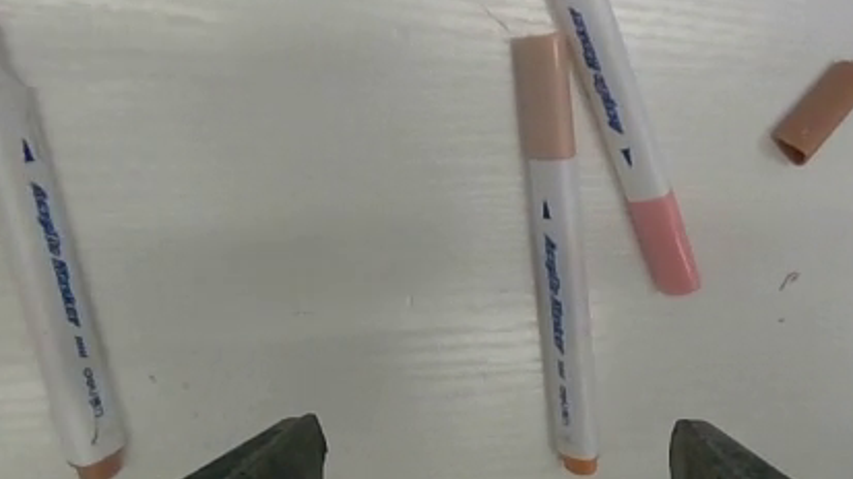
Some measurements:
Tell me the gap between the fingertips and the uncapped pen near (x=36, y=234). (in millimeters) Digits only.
113
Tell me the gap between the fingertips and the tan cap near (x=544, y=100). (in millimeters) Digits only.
95
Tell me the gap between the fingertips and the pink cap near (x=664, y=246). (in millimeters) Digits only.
97
